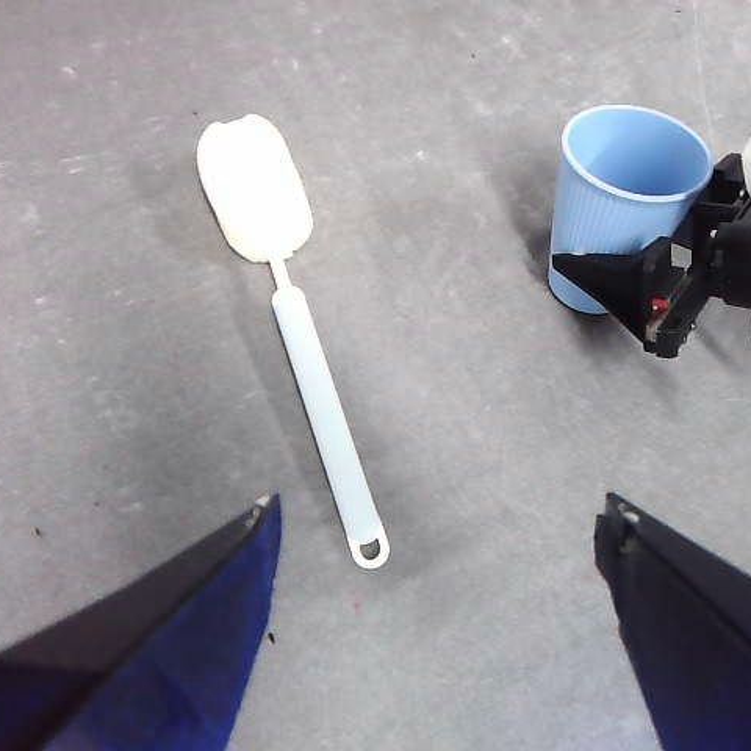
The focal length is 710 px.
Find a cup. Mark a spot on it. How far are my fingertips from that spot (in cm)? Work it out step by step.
Where the fingertips would meet: pixel (441, 520), depth ≈ 13.3 cm
Cup: pixel (636, 155), depth ≈ 42.9 cm
Ahead = object depth - fingertip depth = 42.9 - 13.3 = 29.6 cm
Right of the fingertips ≈ 11.7 cm
Down from the fingertips ≈ -16.0 cm
Total distance = √(ahead² + right² + down²) = √(29.6² + 11.7² + (-16.0)²) = 35.6 cm
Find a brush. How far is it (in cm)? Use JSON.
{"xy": [313, 376], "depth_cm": 39.0}
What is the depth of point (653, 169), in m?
0.434
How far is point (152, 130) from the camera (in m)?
0.481
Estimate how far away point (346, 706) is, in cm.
33.5
